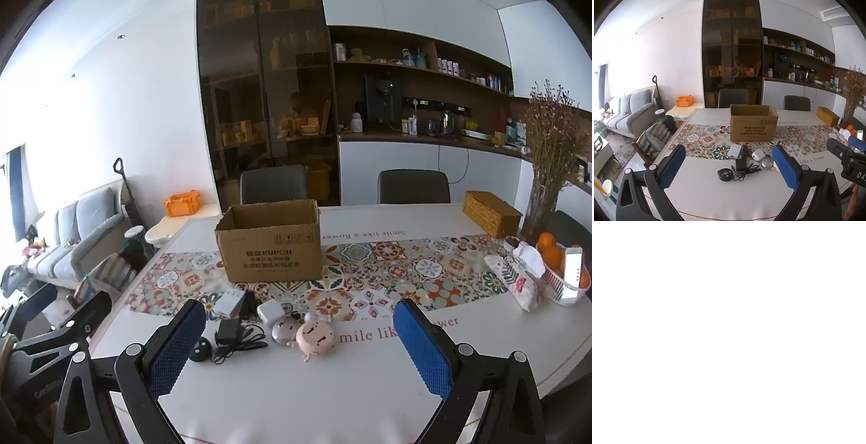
1. Compute the depth of the tall dark cabinet @ (x=732, y=50) in camera coordinates. Measure in cm.
121 centimeters
2. Which is more close to camera, point (x=654, y=93) or point (x=712, y=80)?
Point (x=712, y=80)
3. Estimate the camera's range to point (x=758, y=101). Measure in cm.
151 centimeters
4. What is the distance between the tall dark cabinet @ (x=732, y=50) and point (x=764, y=87), measured point to point, in cm?
65 centimeters
5. What's the camera's distance to point (x=816, y=102), in cm?
119 centimeters
6. Which one's nearer, point (x=656, y=102) or point (x=709, y=58)?
Point (x=709, y=58)
7. Let me know the depth of point (x=764, y=87). Measure in cm.
127 centimeters
8. Estimate the distance that separates point (x=654, y=93) and point (x=709, y=58). Measure in cm.
137 centimeters
